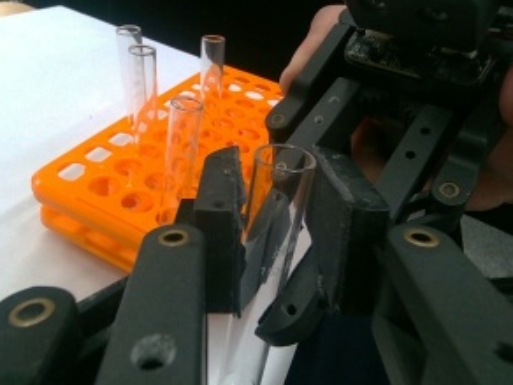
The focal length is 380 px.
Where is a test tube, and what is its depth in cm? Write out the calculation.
Pixel: (187, 108)
Edges: (166, 158), (194, 161)
Size in pixels = sqrt((194 - 166)**2 + (161 - 158)**2) = 28 px
True size ~ 1.4 cm
Depth = focal length * true size / size in pixels = 380 * 1.4 / 28 = 19.0 cm
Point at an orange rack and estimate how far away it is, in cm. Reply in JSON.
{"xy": [97, 187], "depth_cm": 22.2}
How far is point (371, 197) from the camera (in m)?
0.075
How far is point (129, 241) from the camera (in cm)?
19.8
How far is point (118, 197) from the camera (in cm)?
21.2
